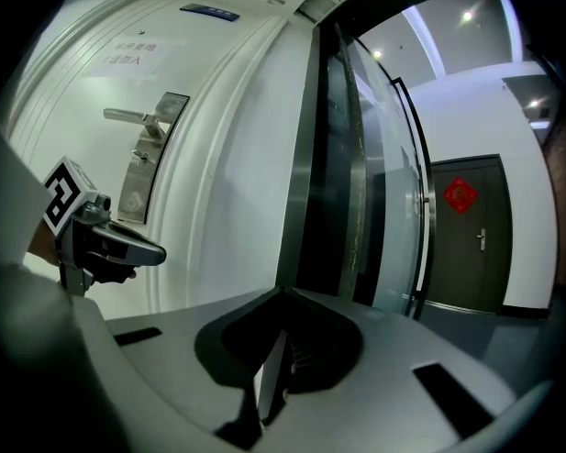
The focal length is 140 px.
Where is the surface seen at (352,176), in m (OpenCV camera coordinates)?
(0.136, -0.097, 0.244)

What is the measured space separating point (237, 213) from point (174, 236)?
13.2cm

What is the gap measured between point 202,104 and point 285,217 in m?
0.339

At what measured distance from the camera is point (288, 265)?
1.026ft

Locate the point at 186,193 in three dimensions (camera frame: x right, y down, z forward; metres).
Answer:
(-0.179, -0.060, 0.224)

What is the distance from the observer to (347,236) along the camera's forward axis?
9.47 inches

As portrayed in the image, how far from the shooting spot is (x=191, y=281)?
228 millimetres

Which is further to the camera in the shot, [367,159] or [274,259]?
[274,259]

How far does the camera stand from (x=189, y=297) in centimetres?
22.3

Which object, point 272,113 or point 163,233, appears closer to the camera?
point 163,233

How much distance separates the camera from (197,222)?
0.768 feet

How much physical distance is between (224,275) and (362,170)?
349mm

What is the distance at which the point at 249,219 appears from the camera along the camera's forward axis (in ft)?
0.997

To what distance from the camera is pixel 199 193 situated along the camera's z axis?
233mm

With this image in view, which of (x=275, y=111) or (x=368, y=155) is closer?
(x=368, y=155)

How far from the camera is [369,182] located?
23.4 centimetres

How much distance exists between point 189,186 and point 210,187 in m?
0.040
